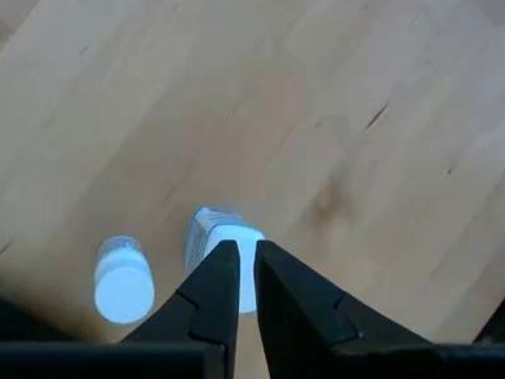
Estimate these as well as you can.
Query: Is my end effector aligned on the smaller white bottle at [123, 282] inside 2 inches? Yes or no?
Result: No
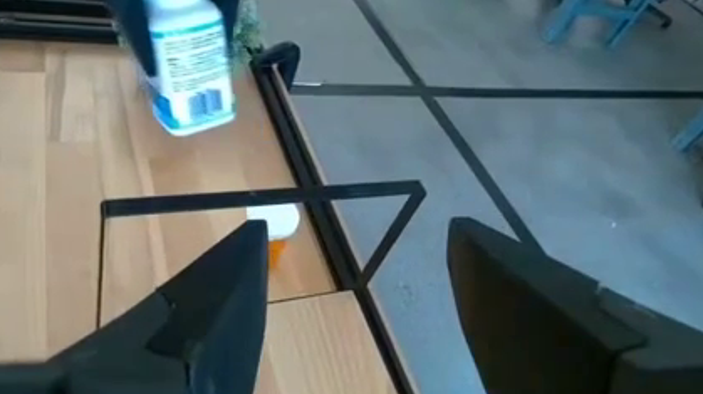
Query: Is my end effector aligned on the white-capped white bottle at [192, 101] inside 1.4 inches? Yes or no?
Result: No
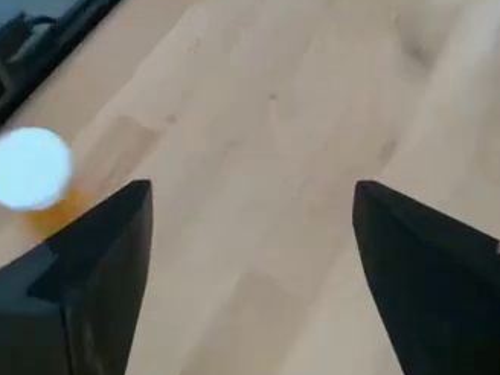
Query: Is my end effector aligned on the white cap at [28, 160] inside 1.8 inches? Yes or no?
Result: No
